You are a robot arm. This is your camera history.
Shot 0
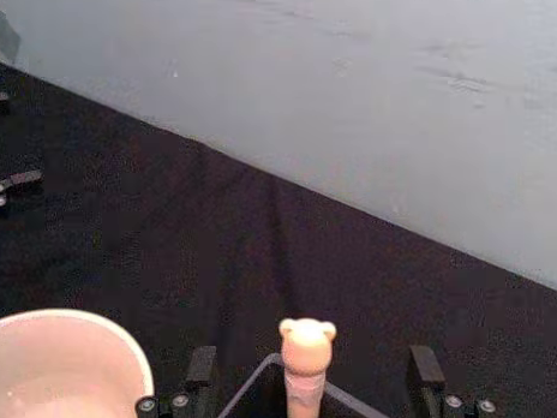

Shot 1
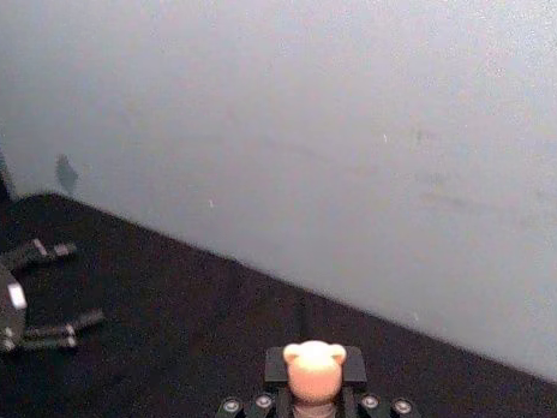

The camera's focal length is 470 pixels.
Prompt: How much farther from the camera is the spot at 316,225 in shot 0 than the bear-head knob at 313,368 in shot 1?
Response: 12.8 in

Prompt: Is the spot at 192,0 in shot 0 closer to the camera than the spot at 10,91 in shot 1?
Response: Yep

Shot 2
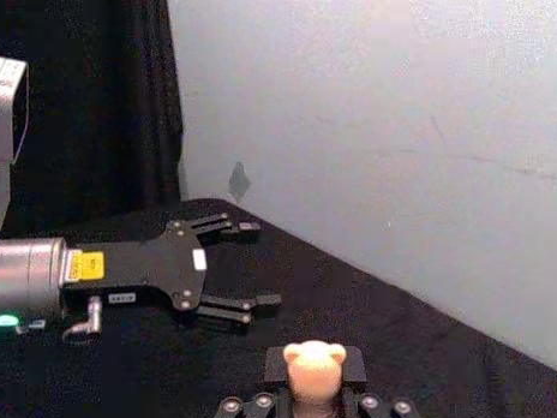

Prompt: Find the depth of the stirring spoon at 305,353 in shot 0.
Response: 6.3 in

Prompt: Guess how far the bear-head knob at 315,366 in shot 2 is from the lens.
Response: 5.7 in

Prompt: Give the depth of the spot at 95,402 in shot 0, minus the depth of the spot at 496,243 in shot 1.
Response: -4.9 in

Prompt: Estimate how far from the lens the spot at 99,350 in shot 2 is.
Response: 18.3 in

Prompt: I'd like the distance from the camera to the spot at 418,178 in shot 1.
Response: 17.5 in

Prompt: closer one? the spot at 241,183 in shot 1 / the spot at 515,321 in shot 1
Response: The spot at 515,321 in shot 1

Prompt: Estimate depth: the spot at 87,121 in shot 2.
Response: 36.2 in

